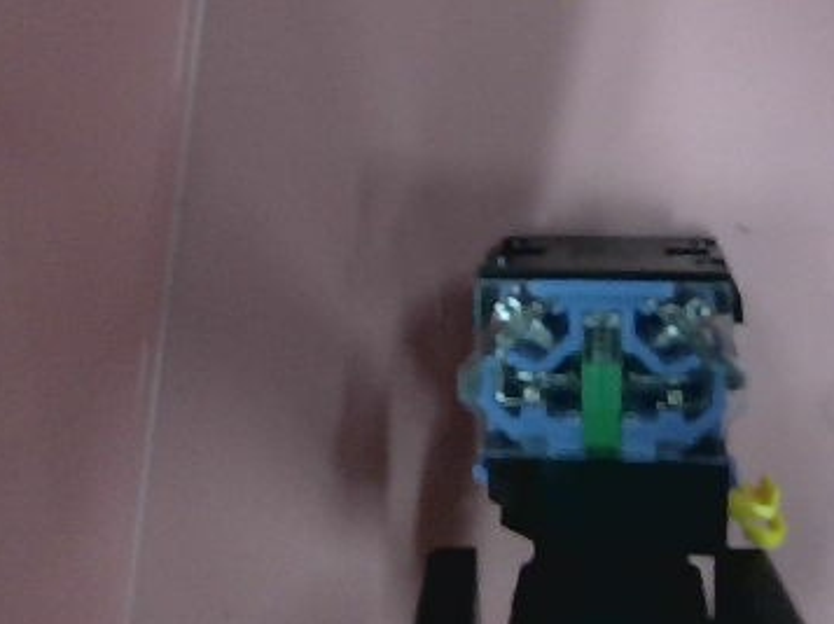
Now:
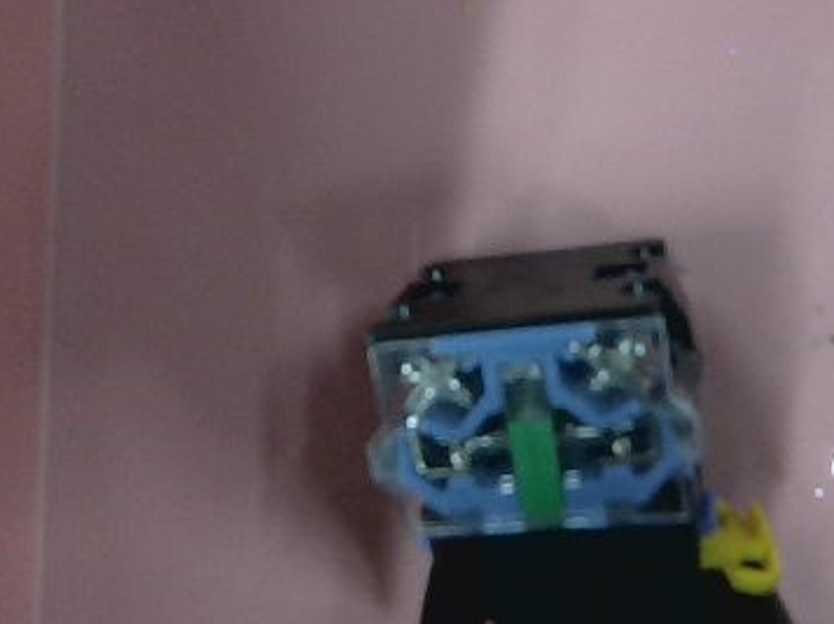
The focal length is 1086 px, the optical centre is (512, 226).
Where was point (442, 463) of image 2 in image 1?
[518, 395]
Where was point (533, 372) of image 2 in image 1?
[612, 321]
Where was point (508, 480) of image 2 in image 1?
[574, 414]
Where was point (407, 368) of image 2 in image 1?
[501, 307]
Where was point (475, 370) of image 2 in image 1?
[562, 314]
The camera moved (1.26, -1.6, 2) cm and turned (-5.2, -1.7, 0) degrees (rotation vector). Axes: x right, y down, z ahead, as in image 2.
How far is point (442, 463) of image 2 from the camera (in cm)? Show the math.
In image 1: (518, 395)
Lens distortion: small
With the camera's turn undone = (518, 395) rotated by (5.2, 1.7, 0) degrees = (550, 295)
Shift in y = 295 - 463 = -168 px
Pixels from centre = 295 - 226 = 69 px
Depth = (focal length × move down - pixels from centre × move ahead) / shift = (1086 × (-1.6) - 69 × 2) / (-168) = (-1737.6 - 138) / (-168) = -1875.6 / (-168) = 11.2 cm
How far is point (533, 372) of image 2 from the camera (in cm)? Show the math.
In image 1: (612, 321)
Lens distortion: small
With the camera's turn undone = (612, 321) rotated by (5.2, 1.7, 0) degrees = (644, 222)
Shift in y = 222 - 372 = -150 px
Pixels from centre = 222 - 226 = -4 px
Depth = (focal length × move down - pixels from centre × move ahead) / shift = (1086 × (-1.6) - (-4) × 2) / (-150) = (-1737.6 - (-8)) / (-150) = -1729.6 / (-150) = 11.5 cm
